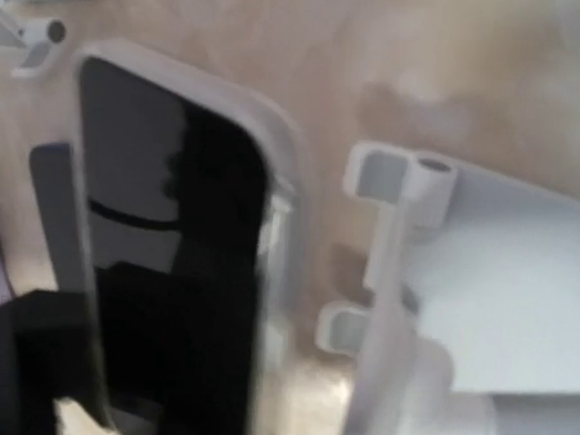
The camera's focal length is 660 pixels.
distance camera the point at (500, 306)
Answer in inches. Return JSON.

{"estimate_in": 6.8}

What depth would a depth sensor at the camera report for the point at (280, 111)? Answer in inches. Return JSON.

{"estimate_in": 8.2}

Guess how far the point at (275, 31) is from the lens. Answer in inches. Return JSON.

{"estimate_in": 7.9}

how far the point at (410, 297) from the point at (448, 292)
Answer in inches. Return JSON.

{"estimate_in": 0.4}

